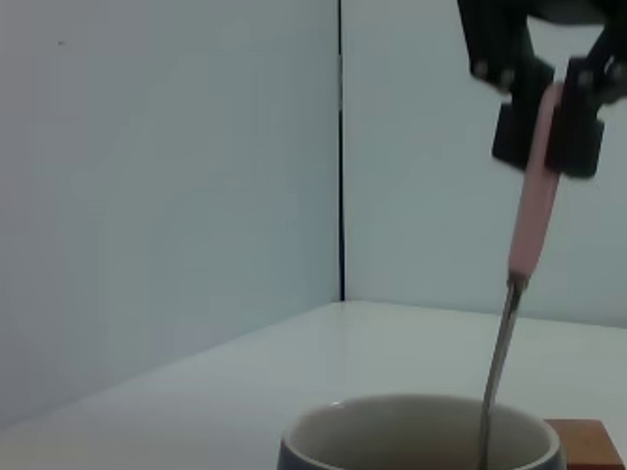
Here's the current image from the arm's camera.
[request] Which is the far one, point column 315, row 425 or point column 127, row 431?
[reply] Farther: point column 127, row 431
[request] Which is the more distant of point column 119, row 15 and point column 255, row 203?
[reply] That's point column 255, row 203.
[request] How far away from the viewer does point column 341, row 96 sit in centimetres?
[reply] Its depth is about 92.3cm.
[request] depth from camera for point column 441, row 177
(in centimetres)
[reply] That's 89.4cm.
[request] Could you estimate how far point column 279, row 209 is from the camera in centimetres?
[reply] It's about 86.1cm away.
